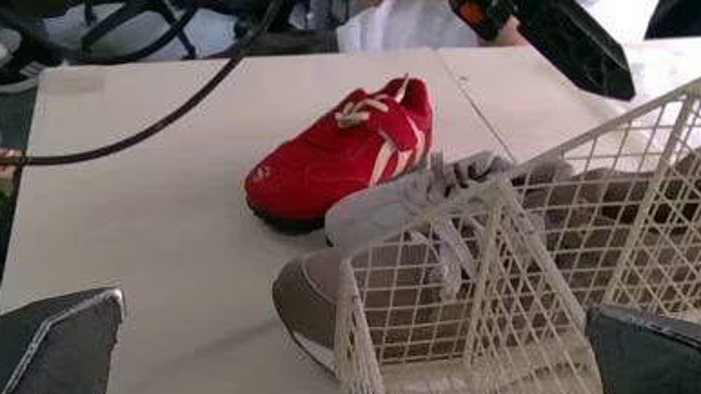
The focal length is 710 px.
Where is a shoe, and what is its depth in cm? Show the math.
Position in the image: (373, 140)
Opposite edges: (256, 211), (430, 101)
Size in pixels = sqrt((430 - 256)^2 + (211 - 101)^2) = 206 px
Actual size: about 15.1 cm
Distance = focal length * actual size / size in pixels = 710 * 15.1 / 206 = 52.0 cm
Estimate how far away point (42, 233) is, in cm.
47.8
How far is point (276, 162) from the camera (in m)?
0.48
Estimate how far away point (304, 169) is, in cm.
47.7
